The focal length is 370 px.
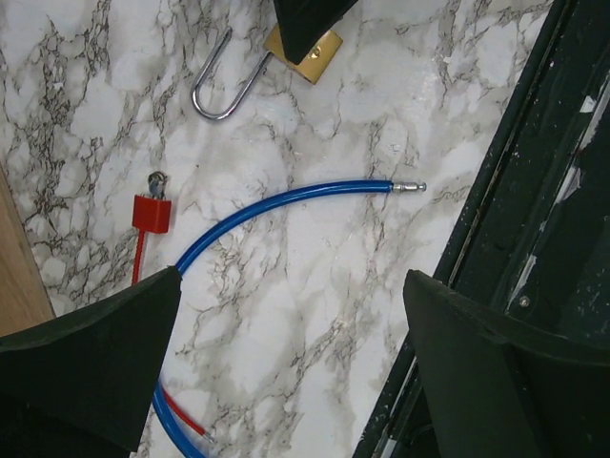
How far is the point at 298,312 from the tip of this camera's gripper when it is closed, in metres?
0.24

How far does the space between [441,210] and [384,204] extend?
0.193 feet

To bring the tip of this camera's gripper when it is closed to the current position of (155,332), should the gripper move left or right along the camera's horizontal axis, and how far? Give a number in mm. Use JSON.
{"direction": "left", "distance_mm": 45}

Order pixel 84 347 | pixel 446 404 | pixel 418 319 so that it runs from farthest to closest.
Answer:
pixel 418 319 > pixel 446 404 > pixel 84 347

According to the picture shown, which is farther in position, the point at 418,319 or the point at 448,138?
the point at 448,138

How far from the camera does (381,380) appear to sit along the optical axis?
0.40 m

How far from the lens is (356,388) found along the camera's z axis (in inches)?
15.84

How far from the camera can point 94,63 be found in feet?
1.10

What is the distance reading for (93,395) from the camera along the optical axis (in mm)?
90

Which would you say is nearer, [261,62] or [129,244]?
[261,62]

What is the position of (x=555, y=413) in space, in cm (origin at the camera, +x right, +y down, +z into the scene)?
(4.1, 3.0, 6.1)

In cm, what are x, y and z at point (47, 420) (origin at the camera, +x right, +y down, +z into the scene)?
(-5.2, 3.7, 7.4)

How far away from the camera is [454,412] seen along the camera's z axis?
0.10 m

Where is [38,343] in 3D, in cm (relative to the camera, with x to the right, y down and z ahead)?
(-5.7, 2.3, 7.8)

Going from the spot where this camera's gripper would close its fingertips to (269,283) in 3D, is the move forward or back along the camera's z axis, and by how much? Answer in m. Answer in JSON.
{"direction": "forward", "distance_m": 0.228}

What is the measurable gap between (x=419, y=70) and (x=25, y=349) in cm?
36.6

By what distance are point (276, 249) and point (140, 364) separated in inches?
10.18

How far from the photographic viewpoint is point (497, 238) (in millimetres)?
383

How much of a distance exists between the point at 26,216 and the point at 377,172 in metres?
0.34

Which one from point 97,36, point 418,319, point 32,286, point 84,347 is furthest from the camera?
point 32,286

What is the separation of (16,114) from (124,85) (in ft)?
0.34

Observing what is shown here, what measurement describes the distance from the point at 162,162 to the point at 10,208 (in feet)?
0.48

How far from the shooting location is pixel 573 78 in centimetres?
35.9

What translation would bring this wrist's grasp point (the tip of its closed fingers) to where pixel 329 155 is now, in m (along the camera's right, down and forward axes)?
(0.027, -0.094, 0.209)

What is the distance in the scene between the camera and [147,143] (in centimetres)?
34.8

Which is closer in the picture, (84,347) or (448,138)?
(84,347)

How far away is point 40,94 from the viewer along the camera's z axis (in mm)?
336
